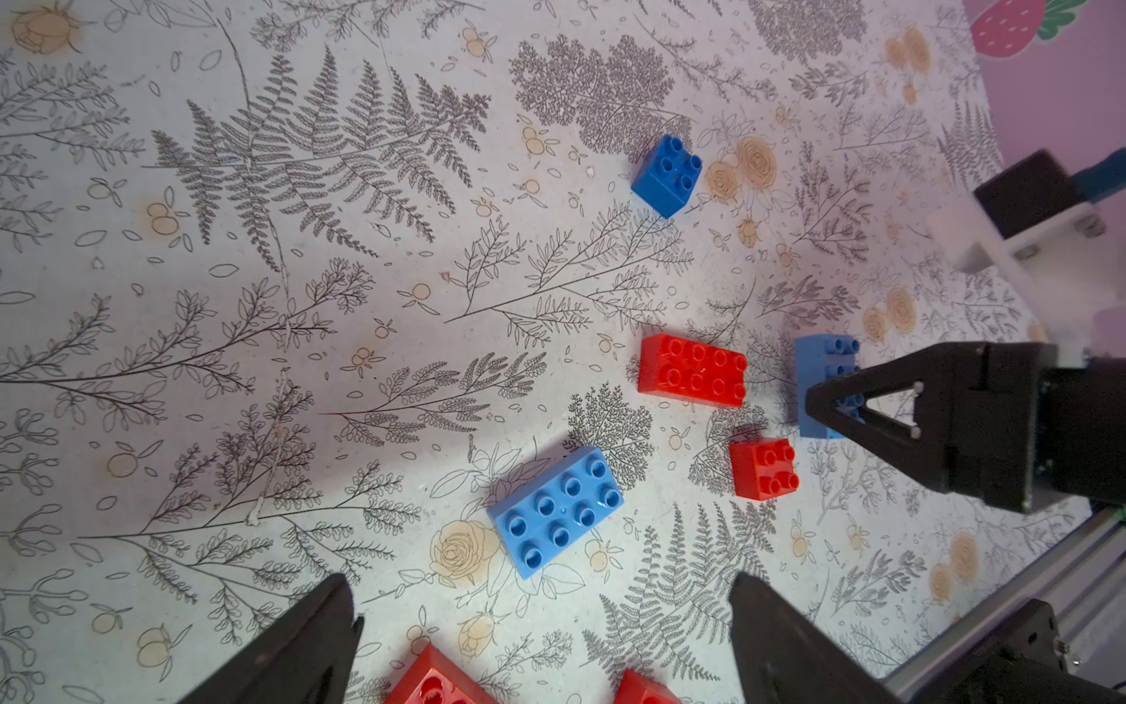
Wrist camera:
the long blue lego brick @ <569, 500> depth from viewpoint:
19.8 cm.
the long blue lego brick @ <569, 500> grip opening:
3.5 cm.
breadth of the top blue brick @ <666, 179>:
3.5 cm.
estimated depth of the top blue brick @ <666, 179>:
24.2 cm.
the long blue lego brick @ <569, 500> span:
6.2 cm.
